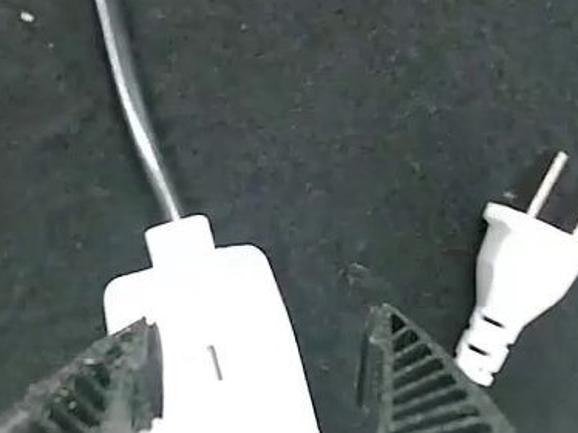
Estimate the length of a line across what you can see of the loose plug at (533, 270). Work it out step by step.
Real span ≈ 2.2 cm
Edges: (487, 228), (562, 297)
Span in the image = sqrt((562 - 487)^2 + (297 - 228)^2) = 102 px
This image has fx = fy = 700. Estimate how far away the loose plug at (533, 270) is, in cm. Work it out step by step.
Distance = focal length * real span / span in the image = 700 * 2.2 / 102 = 15.1 cm
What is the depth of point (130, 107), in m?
0.132
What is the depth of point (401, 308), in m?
0.154
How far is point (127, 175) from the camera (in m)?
0.134
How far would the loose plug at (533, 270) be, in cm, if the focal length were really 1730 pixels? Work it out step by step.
Distance = focal length * real span / span in the image = 1730 * 2.2 / 102 = 37.3 cm
